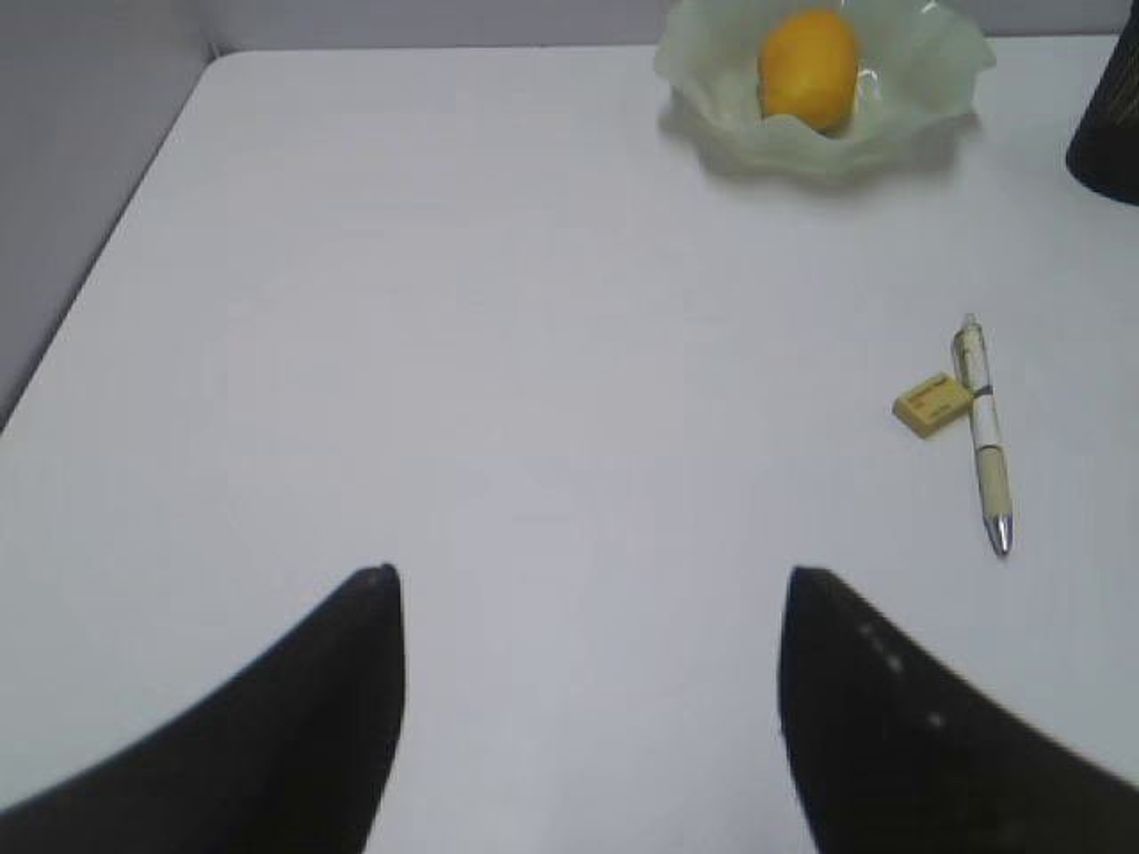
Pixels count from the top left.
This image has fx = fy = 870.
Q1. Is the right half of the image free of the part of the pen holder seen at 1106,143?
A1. no

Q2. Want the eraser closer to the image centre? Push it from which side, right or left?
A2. right

